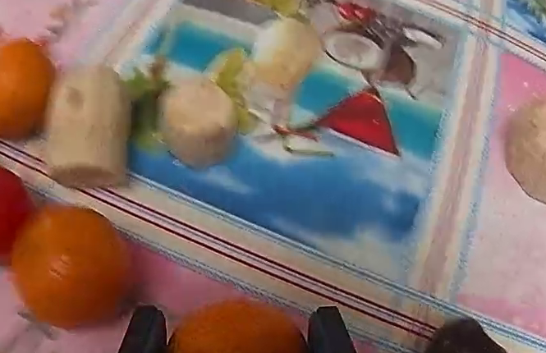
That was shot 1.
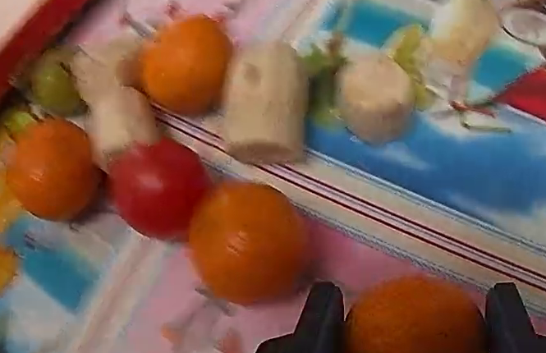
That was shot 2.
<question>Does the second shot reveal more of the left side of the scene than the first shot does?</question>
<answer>yes</answer>
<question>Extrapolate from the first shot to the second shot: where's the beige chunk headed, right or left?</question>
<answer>right</answer>
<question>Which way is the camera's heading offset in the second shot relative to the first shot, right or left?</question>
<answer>left</answer>
